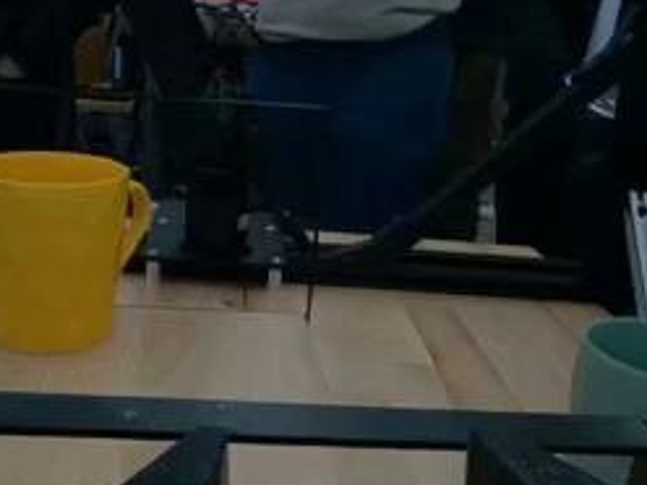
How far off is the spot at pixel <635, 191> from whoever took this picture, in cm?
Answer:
78.4 centimetres
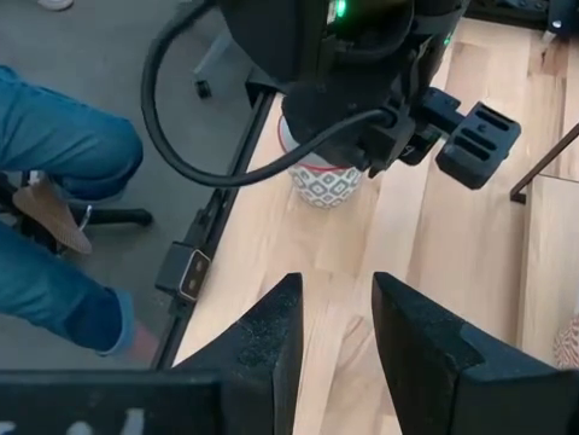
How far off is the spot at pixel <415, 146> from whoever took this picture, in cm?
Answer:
25.6 centimetres
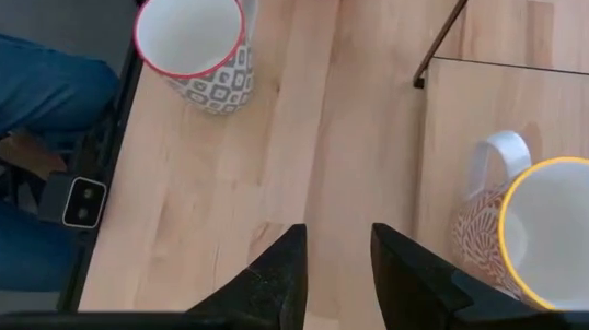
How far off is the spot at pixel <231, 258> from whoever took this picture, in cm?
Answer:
33.5 centimetres
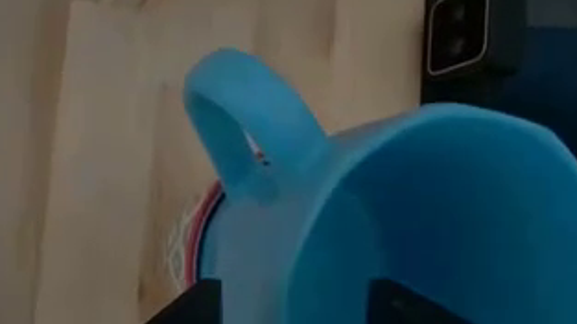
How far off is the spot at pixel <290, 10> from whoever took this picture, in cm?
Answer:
32.7 centimetres
